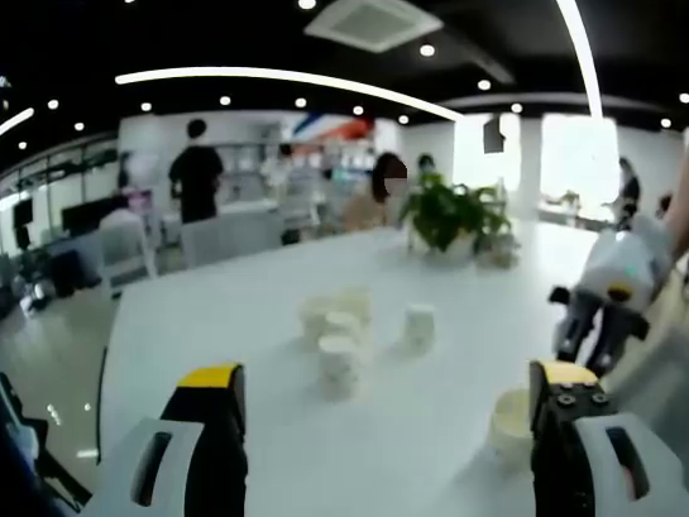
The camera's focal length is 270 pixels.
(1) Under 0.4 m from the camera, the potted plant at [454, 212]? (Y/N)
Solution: N
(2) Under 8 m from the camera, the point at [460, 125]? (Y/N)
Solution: Y
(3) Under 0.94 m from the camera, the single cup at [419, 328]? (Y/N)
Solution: Y
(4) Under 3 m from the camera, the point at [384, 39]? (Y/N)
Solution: Y
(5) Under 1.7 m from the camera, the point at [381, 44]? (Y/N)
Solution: N
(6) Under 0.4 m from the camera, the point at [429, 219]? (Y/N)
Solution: N
